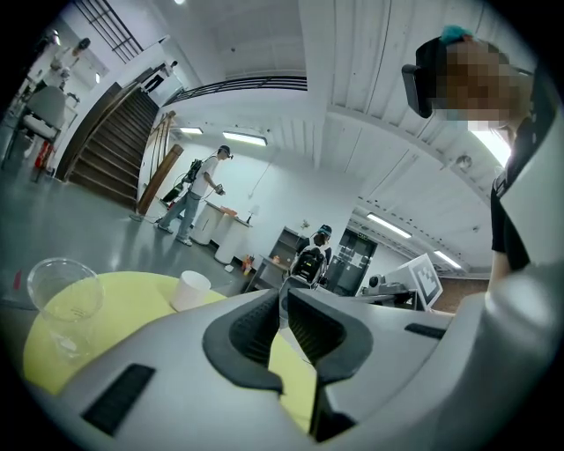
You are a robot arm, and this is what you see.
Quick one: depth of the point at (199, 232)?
2.14 meters
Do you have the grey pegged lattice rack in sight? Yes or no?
No
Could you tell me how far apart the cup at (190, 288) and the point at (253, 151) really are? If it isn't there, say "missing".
3.37 meters
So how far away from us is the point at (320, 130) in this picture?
1.65 meters
